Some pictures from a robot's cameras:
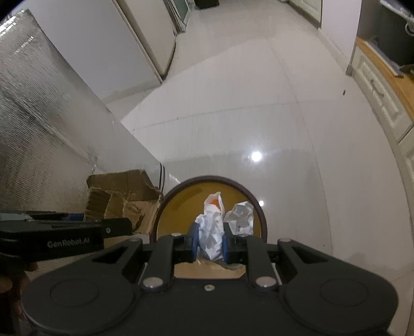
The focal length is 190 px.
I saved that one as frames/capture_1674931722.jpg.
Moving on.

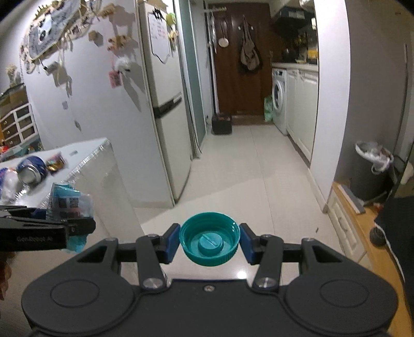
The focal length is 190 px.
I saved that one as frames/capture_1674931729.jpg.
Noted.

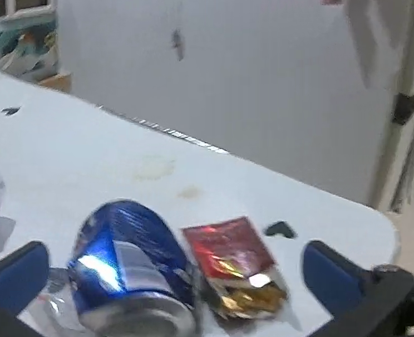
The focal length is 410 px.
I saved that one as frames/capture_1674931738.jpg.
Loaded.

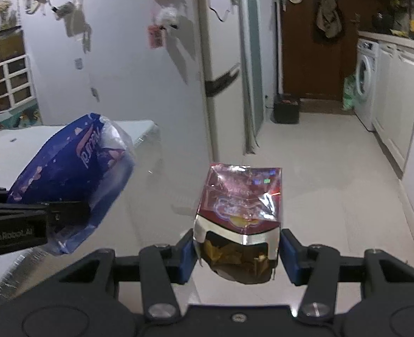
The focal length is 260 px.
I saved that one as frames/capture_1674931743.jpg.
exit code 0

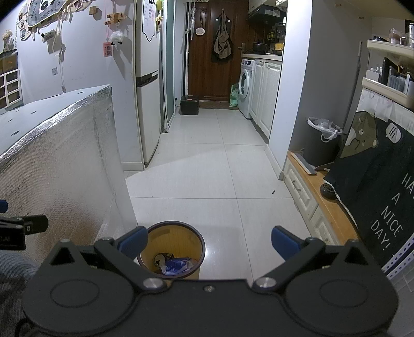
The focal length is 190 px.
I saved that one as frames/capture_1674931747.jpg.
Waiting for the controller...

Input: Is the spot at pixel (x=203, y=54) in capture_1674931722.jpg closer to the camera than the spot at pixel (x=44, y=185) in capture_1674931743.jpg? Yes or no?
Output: No
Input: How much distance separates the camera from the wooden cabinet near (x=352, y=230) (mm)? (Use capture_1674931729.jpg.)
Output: Approx. 780 mm
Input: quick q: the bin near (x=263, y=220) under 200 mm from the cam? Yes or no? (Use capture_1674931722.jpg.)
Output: No
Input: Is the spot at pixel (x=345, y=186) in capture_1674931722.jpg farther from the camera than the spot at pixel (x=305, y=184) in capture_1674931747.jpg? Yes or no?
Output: No
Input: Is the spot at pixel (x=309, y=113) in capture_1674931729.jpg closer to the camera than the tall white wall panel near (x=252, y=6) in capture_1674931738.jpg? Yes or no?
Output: No
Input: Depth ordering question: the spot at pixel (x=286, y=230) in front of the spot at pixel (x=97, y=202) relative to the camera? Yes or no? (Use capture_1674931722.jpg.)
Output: No
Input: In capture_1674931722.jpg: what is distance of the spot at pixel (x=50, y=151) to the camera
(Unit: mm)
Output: Approx. 255 mm
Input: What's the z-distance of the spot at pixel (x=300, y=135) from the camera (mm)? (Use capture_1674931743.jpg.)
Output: Approx. 2142 mm
